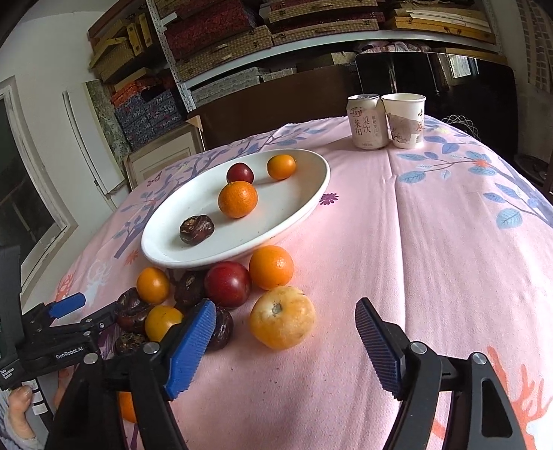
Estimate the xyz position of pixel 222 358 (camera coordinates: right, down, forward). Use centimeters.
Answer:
(-4.1, 9.8, 14.7)

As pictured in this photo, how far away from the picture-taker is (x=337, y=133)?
0.449m

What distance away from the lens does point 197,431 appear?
4.00 inches

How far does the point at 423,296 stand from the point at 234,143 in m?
0.598

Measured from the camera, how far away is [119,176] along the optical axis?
4.306 feet

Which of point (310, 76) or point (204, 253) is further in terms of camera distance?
point (310, 76)

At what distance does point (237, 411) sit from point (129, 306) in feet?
0.520

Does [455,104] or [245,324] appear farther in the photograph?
[455,104]

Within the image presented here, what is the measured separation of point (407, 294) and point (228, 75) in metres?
1.332

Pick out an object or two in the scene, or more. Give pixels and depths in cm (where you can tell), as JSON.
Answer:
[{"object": "pink cloth", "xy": [453, 248], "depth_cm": 14.9}, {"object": "paper cup", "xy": [405, 121], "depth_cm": 28.3}, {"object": "white plate", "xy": [285, 210]}, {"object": "drink can", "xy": [367, 122], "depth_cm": 31.8}, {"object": "yellow-orange fruit", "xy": [282, 318], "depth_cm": 13.0}]

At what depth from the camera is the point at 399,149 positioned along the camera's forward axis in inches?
12.52

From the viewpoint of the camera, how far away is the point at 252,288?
0.188 meters

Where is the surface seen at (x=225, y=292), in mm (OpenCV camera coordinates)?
(-39, 51, 167)

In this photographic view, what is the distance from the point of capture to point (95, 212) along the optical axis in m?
1.118

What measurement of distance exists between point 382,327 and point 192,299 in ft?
0.512

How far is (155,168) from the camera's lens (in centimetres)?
127.5

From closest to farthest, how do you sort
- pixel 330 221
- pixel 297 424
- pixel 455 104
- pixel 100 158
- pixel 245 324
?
pixel 297 424, pixel 245 324, pixel 330 221, pixel 100 158, pixel 455 104

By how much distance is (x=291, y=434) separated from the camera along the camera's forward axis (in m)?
0.091
